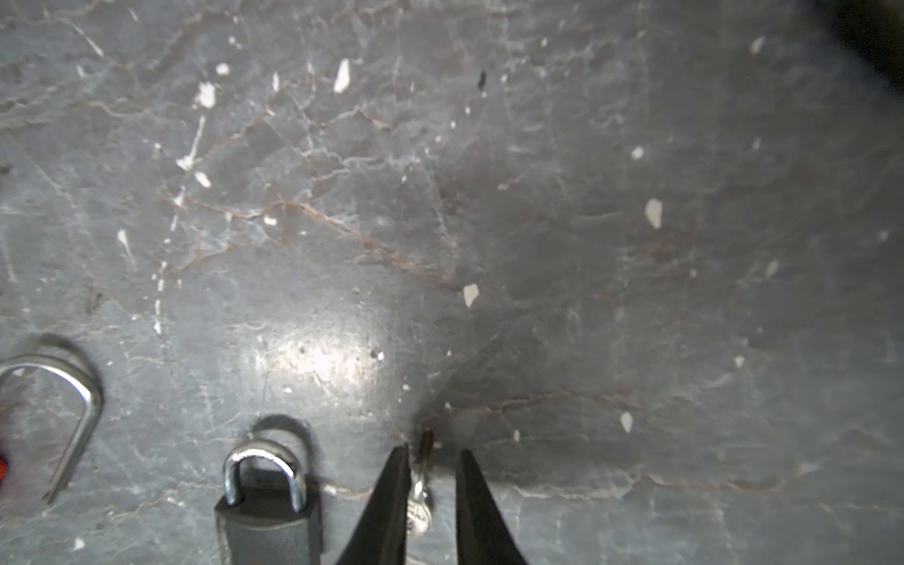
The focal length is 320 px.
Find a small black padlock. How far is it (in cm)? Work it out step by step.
Location: (268, 522)
Edges: (219, 502), (318, 502)
Size in pixels = 318 - 219 = 99 px
Actual size ≈ 3.2 cm
Distance from the camera = focal length × actual size / size in pixels = 320 × 3.2 / 99 = 10.3 cm
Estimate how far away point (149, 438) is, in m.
0.111
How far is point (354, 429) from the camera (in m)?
0.103
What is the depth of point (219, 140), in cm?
8.6
